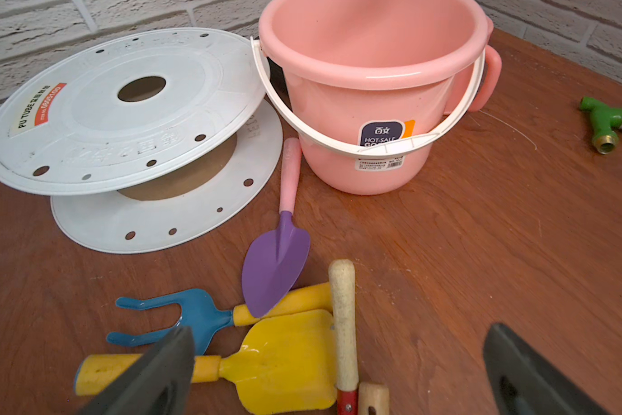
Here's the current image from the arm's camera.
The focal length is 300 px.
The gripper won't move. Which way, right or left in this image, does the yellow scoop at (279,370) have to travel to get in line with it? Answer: right
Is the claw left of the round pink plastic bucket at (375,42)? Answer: yes
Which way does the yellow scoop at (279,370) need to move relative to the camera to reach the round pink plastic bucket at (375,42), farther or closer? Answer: farther
